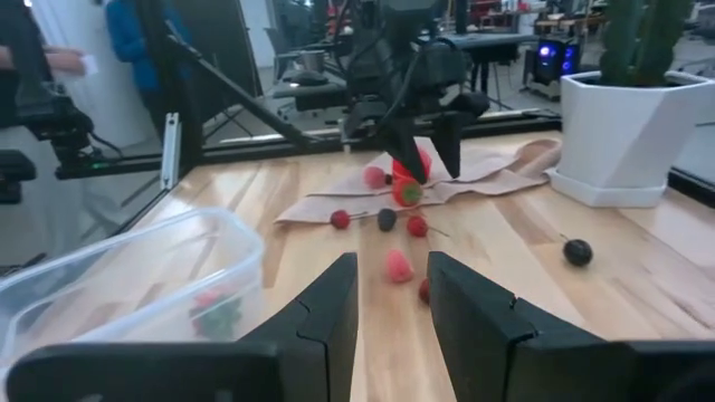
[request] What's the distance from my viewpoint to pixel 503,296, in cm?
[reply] About 7.4 centimeters.
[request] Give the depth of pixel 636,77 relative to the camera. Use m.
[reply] It's 0.393 meters away.
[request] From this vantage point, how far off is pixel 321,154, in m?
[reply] It's about 0.721 meters away.
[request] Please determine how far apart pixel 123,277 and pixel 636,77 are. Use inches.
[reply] About 21.7 inches.
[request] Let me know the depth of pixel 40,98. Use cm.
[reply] Roughly 65.6 centimeters from the viewpoint.
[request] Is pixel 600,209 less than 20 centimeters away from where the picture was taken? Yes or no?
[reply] No.
